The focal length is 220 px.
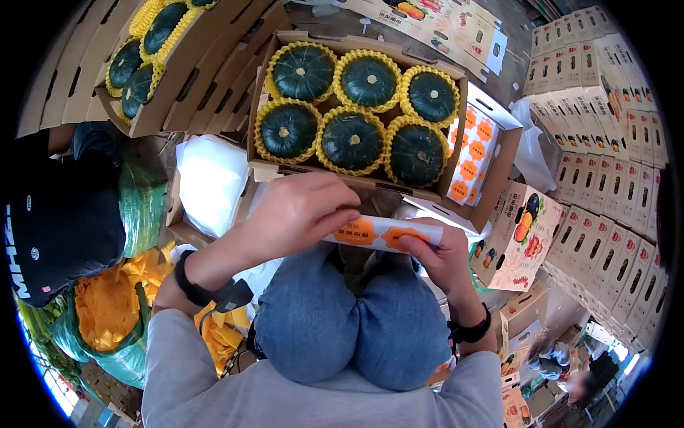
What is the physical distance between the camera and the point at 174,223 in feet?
1.995

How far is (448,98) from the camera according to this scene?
263 millimetres

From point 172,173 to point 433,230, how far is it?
800 millimetres

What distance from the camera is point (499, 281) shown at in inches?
19.30

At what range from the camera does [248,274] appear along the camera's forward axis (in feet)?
2.190

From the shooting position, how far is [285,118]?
280 millimetres

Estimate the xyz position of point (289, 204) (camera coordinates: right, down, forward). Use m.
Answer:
(-0.046, -0.014, 0.200)

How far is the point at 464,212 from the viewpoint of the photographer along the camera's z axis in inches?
23.42

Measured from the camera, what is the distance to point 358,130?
28.8 centimetres

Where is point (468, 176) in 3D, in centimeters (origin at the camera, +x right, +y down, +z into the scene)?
(36.9, -12.6, 54.0)

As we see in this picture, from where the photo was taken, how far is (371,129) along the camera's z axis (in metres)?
0.292

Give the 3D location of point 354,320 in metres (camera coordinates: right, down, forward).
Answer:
(0.017, 0.115, 0.233)

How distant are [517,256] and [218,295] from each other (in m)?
0.708

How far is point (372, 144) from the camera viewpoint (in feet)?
0.978

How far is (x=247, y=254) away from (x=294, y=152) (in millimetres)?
169

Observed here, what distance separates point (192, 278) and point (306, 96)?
0.295 meters

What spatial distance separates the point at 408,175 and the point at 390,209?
28.6 centimetres

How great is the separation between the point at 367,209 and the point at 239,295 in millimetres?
422
